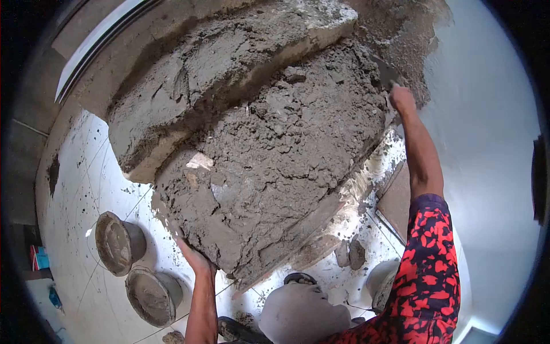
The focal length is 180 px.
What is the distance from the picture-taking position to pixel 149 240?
22.29 inches

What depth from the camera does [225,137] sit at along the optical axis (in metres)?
0.435

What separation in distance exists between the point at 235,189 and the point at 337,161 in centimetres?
27.1

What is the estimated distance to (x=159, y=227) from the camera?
574mm

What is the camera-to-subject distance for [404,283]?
0.146 m

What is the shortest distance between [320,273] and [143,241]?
0.722 metres

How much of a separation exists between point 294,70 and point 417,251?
50.4 cm

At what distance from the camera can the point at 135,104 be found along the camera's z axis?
0.319 metres

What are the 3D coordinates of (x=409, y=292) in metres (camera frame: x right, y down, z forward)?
(0.156, 0.132, 0.128)

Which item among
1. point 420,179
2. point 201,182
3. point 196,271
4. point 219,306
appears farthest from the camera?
point 219,306

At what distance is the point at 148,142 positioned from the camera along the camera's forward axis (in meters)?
0.326

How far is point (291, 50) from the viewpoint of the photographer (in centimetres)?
41.2

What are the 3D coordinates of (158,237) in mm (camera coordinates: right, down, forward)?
(-470, 233, 568)

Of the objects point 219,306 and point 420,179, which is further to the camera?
point 219,306

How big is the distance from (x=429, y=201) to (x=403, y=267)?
0.362 feet

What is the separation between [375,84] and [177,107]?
0.642m

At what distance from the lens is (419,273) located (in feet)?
0.448

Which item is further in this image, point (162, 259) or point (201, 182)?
point (162, 259)

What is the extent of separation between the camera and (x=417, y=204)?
0.698ft

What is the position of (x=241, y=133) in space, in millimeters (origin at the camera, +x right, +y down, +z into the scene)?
(-85, -116, 438)

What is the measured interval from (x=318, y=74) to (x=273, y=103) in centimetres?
20.0

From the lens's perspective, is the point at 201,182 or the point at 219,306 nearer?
the point at 201,182

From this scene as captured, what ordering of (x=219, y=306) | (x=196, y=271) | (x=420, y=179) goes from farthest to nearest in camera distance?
(x=219, y=306), (x=196, y=271), (x=420, y=179)
